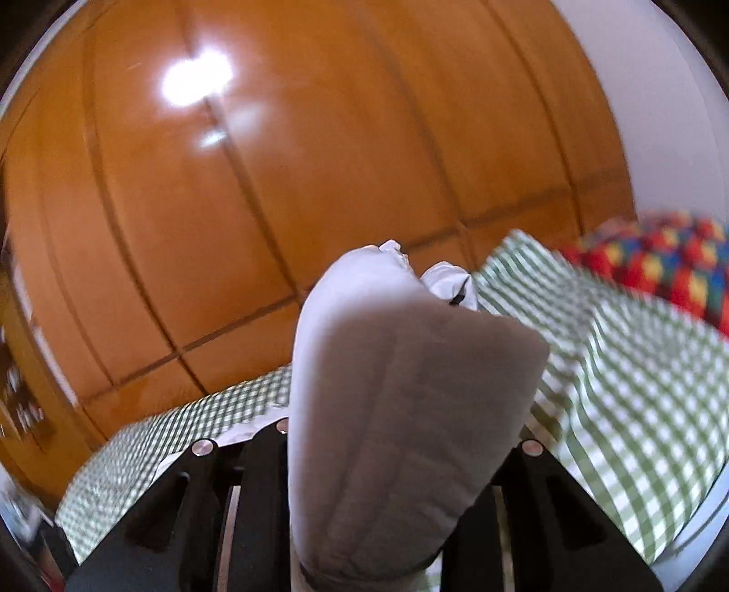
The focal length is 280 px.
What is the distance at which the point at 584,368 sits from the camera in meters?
0.30

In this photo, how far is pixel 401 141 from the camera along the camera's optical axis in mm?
510

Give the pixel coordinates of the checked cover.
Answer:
(615, 364)

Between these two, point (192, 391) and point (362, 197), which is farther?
point (192, 391)

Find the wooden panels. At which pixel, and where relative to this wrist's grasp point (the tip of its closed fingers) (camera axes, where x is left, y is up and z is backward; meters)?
[319,160], offset (0.093, 0.328, -0.382)

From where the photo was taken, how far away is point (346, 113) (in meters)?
0.48

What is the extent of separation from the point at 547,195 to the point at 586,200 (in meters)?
0.17

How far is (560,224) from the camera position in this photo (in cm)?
59.0

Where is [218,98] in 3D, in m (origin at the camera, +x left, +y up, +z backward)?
(0.327, 0.458, -0.434)

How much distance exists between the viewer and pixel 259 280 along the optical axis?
581 mm

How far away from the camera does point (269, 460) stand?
0.228 feet

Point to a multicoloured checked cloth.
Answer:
(661, 264)

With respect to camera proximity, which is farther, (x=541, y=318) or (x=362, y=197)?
(x=362, y=197)

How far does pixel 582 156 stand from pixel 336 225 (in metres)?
0.73

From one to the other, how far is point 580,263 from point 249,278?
742mm

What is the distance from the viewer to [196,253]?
0.55 meters

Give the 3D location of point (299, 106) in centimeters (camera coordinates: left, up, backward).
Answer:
(13.6, 41.2, -46.7)

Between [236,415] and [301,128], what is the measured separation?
2.067ft

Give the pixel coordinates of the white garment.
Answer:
(401, 387)

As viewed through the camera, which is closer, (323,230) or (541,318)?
(541,318)

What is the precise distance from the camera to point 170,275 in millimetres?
554
